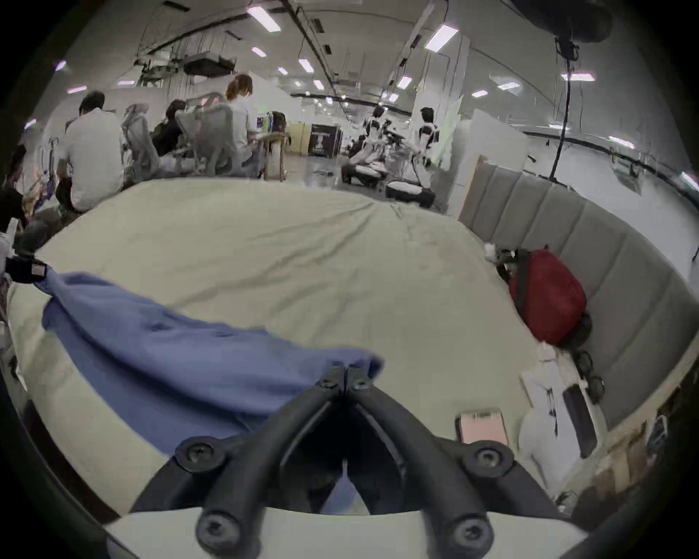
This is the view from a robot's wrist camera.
**Question:** How far back from the lens is the point at (355,321)? (Unit: millimeters)
**Answer:** 290 mm.

**Question:** please estimate depth for the point at (349,199)
(Unit: millimeters)
**Answer:** 815 mm.

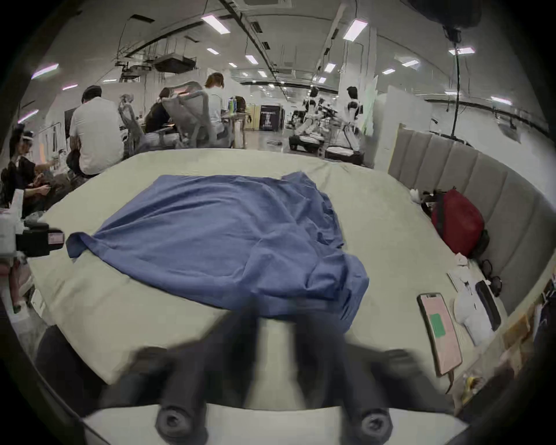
**Question:** How far back from the lens is the point at (362,148)? (Unit: millimeters)
**Answer:** 2827 mm.

**Question:** please estimate depth for the point at (406,244)
(Unit: millimeters)
**Answer:** 338 mm.

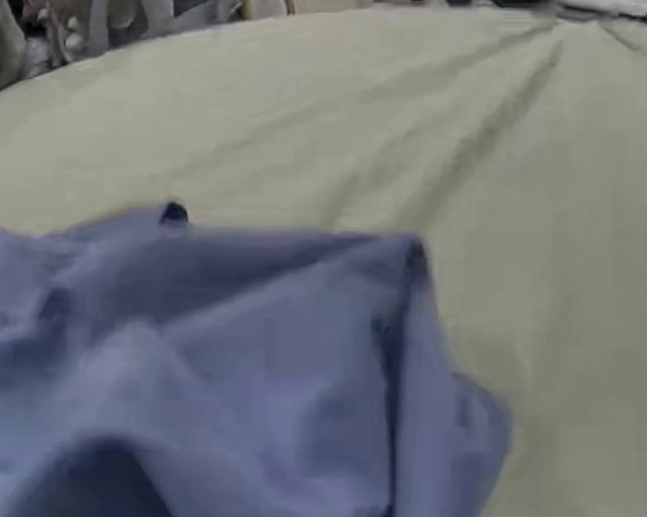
**Question:** How far back from the lens is the point at (620,457)? (Unit: millimeters)
**Answer:** 113 mm.

**Question:** please estimate depth for the point at (323,37)
(Unit: millimeters)
**Answer:** 583 mm.

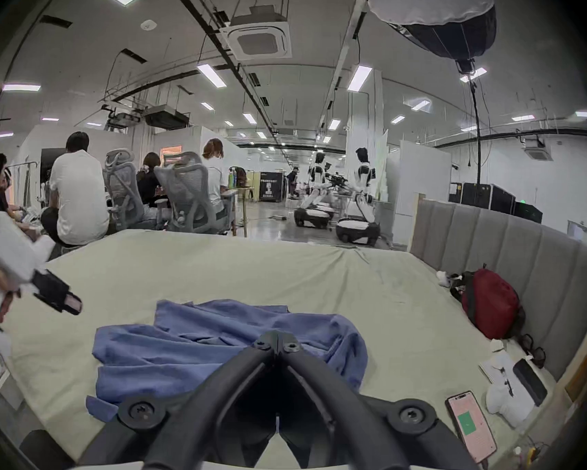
**Question:** How far back from the lens is the point at (279,132)? (Unit: millimeters)
**Answer:** 7538 mm.

**Question:** please estimate depth for the point at (385,155)
(Unit: millimeters)
**Answer:** 3318 mm.

